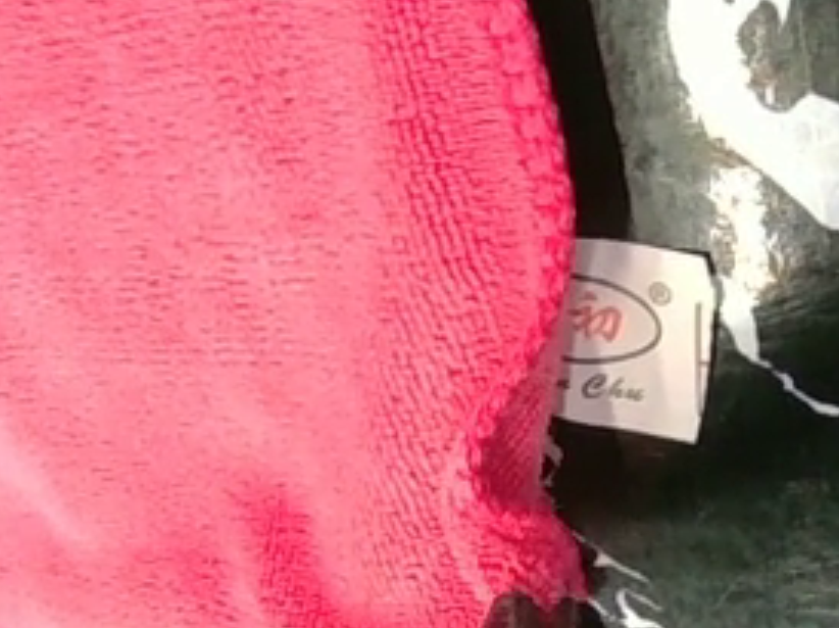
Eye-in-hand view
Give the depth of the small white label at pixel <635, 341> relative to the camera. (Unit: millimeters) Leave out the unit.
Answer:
141
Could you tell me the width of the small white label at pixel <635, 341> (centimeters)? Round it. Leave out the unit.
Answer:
2
